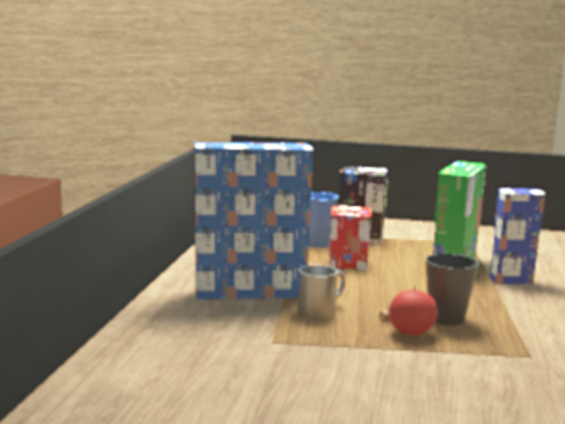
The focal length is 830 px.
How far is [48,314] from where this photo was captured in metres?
1.343

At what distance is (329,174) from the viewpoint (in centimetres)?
216.6

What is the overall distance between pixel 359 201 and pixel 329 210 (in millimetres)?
83

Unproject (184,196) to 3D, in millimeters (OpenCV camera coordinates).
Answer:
(-239, -37, 2056)

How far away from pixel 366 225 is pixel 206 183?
39.0 cm

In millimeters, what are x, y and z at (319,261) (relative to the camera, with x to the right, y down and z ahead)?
(78, 105, 1762)

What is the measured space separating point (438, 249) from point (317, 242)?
29.5 cm

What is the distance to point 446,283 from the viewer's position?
1.380 m

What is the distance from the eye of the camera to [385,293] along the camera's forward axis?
61.59 inches

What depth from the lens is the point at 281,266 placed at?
1508mm

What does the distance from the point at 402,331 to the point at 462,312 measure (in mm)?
130

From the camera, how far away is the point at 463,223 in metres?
1.661

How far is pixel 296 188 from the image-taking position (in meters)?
1.478

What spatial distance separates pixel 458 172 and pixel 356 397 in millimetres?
681

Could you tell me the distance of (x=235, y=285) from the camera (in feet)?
4.934

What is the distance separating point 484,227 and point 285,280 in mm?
791

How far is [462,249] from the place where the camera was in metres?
1.672

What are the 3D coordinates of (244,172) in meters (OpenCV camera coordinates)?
(-0.066, -0.068, 1.459)
